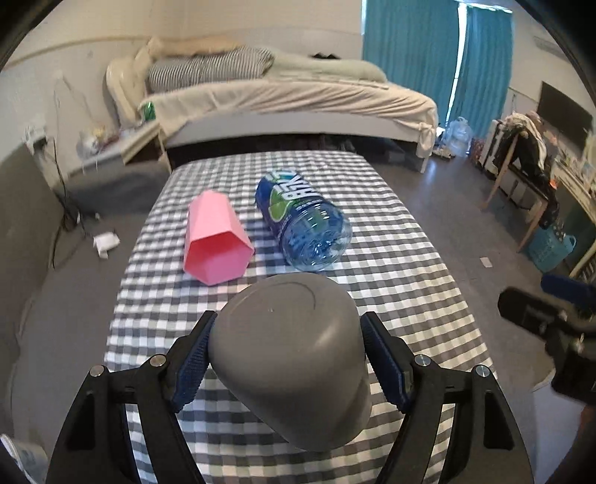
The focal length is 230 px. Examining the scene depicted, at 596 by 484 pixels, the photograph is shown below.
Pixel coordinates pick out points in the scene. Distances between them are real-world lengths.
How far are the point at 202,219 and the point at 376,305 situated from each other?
7.37 inches

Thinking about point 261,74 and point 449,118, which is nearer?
point 261,74

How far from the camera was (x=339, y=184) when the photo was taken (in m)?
0.358

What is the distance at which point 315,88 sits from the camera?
3.509 ft

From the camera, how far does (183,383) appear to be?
0.215ft

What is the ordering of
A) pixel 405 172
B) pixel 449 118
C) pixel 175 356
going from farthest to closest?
pixel 449 118 > pixel 405 172 > pixel 175 356

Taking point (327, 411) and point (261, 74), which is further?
point (261, 74)

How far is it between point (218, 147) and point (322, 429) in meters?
1.854

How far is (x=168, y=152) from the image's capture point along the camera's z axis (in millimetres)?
1307

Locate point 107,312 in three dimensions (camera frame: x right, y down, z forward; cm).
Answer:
(-42.5, 13.4, 39.8)

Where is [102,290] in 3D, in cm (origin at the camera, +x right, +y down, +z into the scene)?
(-47.4, 9.1, 43.5)

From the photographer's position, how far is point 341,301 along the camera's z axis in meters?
0.093

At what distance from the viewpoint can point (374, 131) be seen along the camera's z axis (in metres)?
1.253

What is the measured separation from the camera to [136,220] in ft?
2.019

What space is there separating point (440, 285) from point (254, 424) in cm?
23.9

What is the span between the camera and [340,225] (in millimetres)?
220

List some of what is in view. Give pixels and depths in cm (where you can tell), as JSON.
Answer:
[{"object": "clear blue plastic bottle", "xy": [303, 219]}, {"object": "pink faceted cup", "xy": [216, 238], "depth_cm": 19.1}, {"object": "bench", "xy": [391, 260], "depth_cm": 24.9}, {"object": "smooth matte grey cup", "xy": [294, 357], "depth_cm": 7.4}]

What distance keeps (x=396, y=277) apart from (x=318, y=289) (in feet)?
0.557
